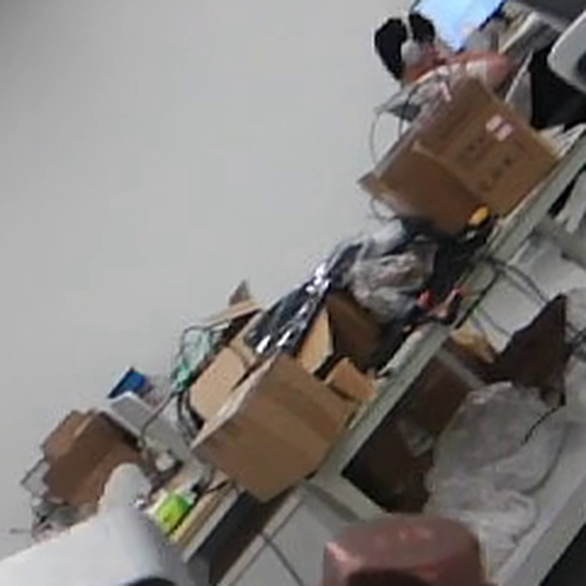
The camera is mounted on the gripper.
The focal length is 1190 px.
The distance between the lens and the box @ (271, 436) is 7.4 feet.
The breadth of the box @ (271, 436) is about 0.7 feet.
